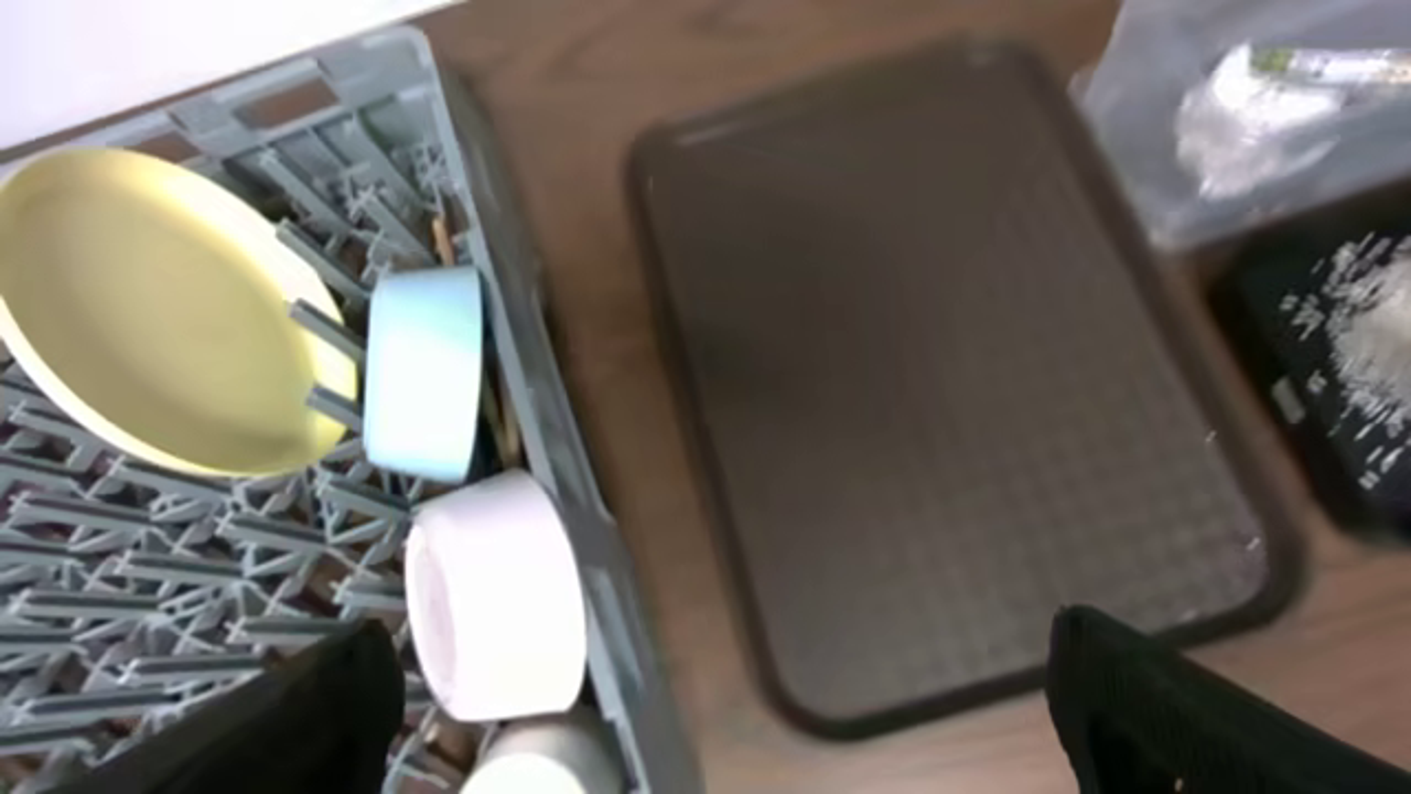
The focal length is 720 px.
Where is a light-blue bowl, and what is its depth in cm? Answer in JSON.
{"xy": [428, 316], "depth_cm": 34.1}
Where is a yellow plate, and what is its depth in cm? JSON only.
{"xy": [155, 276], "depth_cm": 37.3}
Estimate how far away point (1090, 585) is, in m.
0.38
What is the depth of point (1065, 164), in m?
0.46
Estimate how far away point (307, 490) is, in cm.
43.6
